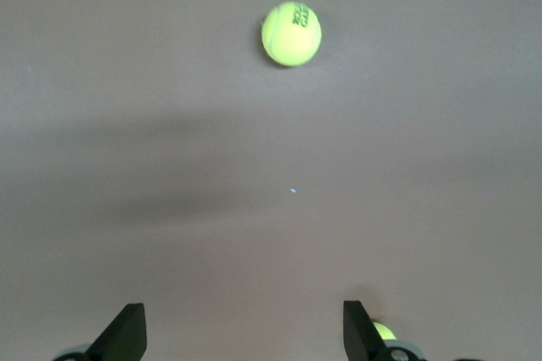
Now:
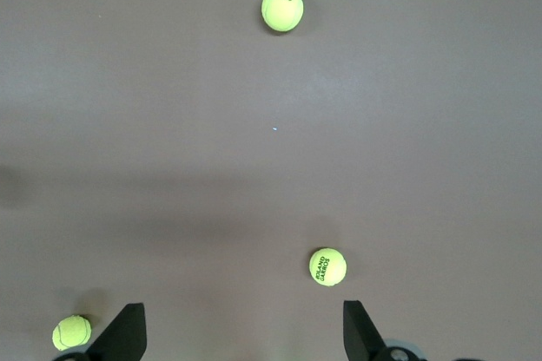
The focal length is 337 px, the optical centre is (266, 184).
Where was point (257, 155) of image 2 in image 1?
[273, 224]
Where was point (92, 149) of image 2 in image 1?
[54, 243]
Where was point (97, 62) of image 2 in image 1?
[40, 131]
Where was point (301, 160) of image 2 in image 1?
[330, 222]
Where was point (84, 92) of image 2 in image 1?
[29, 172]
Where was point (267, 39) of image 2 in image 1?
[273, 74]
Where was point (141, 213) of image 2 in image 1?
hidden
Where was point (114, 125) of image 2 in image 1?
[78, 210]
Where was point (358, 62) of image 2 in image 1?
[394, 92]
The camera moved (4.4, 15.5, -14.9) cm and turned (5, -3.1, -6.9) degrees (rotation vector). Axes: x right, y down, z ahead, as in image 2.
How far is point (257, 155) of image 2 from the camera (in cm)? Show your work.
Same point in image 1: (273, 224)
Lens distortion: small
Without the rotation = (273, 224) rotated by (-5, 3.1, 6.9) degrees = (285, 256)
Parallax in y = 256 - 155 = 101 px
Pixels from centre = 256 - 184 = 72 px
Depth = (focal length × move down - pixels from centre × move ahead) / parallax = (337 × 15.5 - 72 × (-14.9)) / 101 = (5223.5 - (-1072.8)) / 101 = 6296.3 / 101 = 62.3 cm
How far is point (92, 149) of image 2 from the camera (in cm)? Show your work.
Same point in image 1: (54, 243)
Lens distortion: small
Without the rotation = (54, 243) rotated by (-5, 3.1, 6.9) degrees = (68, 247)
Parallax in y = 247 - 149 = 98 px
Pixels from centre = 247 - 184 = 63 px
Depth = (focal length × move down - pixels from centre × move ahead) / parallax = (337 × 15.5 - 63 × (-14.9)) / 98 = (5223.5 - (-938.7)) / 98 = 6162.2 / 98 = 62.9 cm
